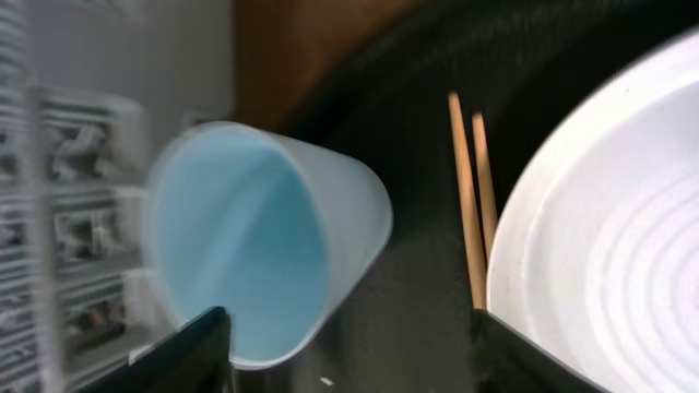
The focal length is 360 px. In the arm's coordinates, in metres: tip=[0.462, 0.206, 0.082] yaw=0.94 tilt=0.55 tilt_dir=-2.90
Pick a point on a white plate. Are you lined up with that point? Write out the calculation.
White plate: at (612, 218)
Where the gripper would land: (423, 252)
Error right in the picture ≈ 0.075 m
Error up in the picture ≈ 0.023 m
Picture right, in the arm's axes = (cos(yaw), sin(yaw)) = (cos(0.94), sin(0.94)) = (0.590, 0.808)
Picture up, in the arm's axes = (-sin(yaw), cos(yaw)) = (-0.808, 0.590)
Move = error right × picture right + error up × picture up = 0.075 × (0.590, 0.808) + 0.023 × (-0.808, 0.590) = (0.026, 0.074) m
Goal = tip + move = (0.462, 0.206) + (0.026, 0.074) = (0.488, 0.280) m
Distance to move = √(0.026² + 0.074²) = 0.078 m
Lined up (within 0.02 m)? 0.078 ≥ 0.02, so no
